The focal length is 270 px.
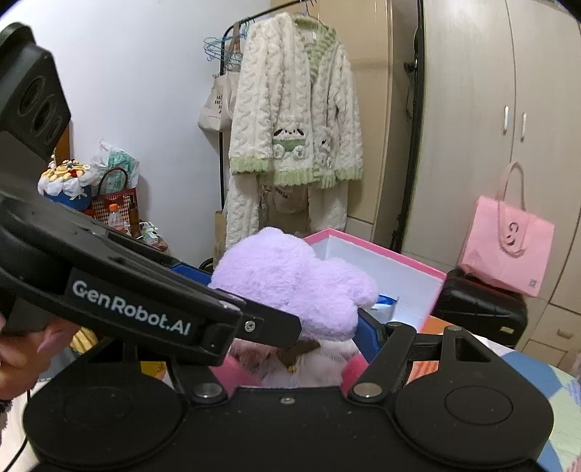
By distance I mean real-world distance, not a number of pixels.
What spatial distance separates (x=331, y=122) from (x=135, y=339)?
1065mm

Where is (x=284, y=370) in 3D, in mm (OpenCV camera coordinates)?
(-2, 119, 255)

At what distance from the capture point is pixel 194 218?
4.708 feet

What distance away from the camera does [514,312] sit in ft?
2.058

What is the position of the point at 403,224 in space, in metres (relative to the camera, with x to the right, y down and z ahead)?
(0.478, -0.112, 1.039)

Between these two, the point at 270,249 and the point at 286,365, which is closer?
the point at 270,249

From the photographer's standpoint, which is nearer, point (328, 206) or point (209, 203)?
point (328, 206)

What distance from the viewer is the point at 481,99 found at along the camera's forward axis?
65.2cm

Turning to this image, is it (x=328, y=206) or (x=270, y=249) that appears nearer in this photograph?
(x=270, y=249)

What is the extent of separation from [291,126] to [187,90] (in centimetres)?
70.1

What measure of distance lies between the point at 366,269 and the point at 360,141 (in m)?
0.773

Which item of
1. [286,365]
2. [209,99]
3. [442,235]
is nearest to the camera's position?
[286,365]

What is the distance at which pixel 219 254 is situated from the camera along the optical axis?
1.441 meters

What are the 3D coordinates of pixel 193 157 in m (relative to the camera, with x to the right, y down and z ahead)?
(-0.486, -0.492, 1.304)

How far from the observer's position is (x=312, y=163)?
36.02 inches

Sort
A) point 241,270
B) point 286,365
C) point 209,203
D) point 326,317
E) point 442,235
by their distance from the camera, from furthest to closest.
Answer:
point 209,203, point 442,235, point 286,365, point 241,270, point 326,317

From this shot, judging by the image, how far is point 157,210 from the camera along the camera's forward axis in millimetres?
1266

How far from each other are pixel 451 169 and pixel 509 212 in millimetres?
267

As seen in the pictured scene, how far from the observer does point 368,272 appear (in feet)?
1.370

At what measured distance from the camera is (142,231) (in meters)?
1.012

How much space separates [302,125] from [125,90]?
32.80 inches

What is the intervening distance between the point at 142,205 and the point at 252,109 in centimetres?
79.0

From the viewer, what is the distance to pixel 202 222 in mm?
1478
